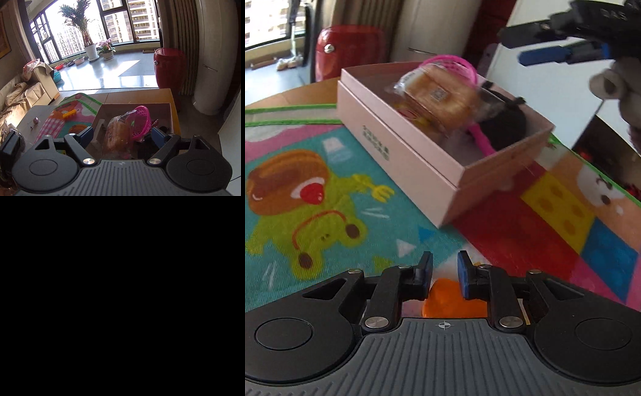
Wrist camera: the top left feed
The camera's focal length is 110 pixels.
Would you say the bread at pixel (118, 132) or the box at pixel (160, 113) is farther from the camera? The box is farther.
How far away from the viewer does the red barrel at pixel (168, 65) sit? That's 68.3 cm.
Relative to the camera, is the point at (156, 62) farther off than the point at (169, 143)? yes
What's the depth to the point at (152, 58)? Estimated at 205.9 cm.
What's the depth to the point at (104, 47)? 239.8 cm from the camera.
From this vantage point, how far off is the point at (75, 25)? 214.1 cm or so.
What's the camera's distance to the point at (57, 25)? It's about 245.5 cm away.
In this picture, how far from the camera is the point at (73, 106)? I'd estimate 46.5 cm.
